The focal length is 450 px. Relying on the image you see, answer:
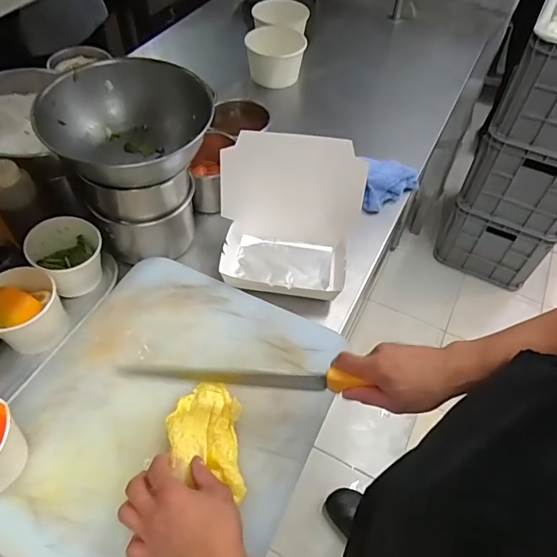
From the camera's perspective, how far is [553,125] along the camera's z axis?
49.10 inches

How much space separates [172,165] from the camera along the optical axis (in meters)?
0.587

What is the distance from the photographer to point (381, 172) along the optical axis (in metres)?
0.798

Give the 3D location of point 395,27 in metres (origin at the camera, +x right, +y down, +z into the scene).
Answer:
(0.316, -0.676, 1.218)

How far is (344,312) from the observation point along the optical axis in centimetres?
66.8

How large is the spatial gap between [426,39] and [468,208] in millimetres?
579

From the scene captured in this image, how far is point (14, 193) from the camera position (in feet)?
1.932

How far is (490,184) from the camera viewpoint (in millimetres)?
1448

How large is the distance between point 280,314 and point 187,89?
33.4 centimetres

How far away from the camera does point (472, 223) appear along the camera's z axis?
159.7 cm

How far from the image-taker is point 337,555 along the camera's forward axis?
1.178m

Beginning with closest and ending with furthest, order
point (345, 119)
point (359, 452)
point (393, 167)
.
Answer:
1. point (393, 167)
2. point (345, 119)
3. point (359, 452)

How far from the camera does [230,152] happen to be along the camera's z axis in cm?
65.1

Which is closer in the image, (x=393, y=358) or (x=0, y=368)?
(x=393, y=358)

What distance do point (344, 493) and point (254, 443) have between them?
854 millimetres

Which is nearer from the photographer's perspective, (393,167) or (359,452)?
(393,167)

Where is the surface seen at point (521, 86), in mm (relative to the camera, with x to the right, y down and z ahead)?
(670, -530, 1247)

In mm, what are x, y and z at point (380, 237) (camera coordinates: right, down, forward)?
(173, -70, 767)

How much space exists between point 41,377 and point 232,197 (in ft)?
1.177

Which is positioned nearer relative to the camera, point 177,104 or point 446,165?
point 177,104

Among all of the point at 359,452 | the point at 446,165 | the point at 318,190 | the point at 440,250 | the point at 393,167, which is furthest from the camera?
the point at 440,250

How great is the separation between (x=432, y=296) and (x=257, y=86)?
1074 millimetres

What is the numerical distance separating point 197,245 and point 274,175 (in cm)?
18.8
